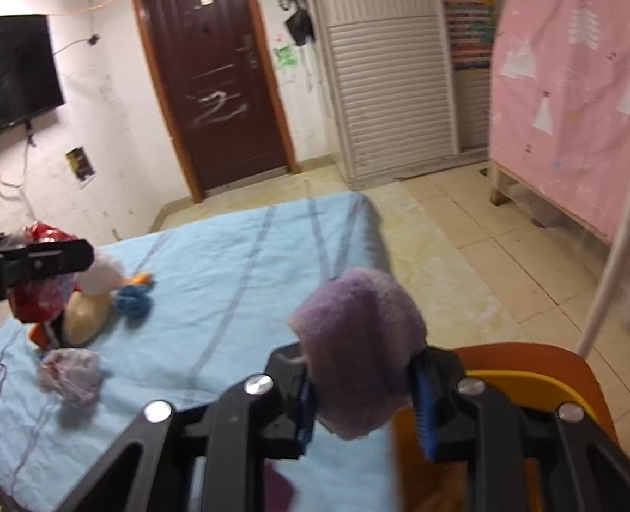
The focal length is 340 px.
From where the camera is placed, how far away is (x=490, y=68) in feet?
5.658

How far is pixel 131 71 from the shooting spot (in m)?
1.960

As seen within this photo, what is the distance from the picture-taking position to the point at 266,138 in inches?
96.96

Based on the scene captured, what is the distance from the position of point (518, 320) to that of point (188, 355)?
1129mm

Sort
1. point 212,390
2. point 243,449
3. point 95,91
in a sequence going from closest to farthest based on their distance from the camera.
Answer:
point 243,449 < point 212,390 < point 95,91

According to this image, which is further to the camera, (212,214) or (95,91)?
(212,214)

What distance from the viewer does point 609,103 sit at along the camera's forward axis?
27.87 inches

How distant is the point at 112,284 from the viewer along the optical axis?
12.42 inches

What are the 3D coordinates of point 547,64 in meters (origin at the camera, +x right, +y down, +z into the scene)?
(0.875, -0.752, 0.909)

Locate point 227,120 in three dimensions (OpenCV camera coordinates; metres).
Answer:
(-0.690, -1.012, 2.349)

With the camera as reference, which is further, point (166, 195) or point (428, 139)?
point (166, 195)

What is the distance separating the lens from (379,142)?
1.930 meters

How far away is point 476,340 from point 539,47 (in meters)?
1.181

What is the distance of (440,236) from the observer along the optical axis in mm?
1512

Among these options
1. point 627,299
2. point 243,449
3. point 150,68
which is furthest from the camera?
point 150,68

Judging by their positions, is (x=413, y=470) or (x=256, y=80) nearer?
(x=413, y=470)

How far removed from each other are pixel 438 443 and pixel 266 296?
0.224m

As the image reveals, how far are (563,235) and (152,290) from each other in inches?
60.54

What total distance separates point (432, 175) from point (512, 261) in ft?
3.146

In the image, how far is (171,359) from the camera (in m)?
0.241

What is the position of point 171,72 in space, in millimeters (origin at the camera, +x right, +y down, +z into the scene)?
(-1123, -1334, 2075)

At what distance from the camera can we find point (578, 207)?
0.960 metres

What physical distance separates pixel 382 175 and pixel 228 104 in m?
1.278
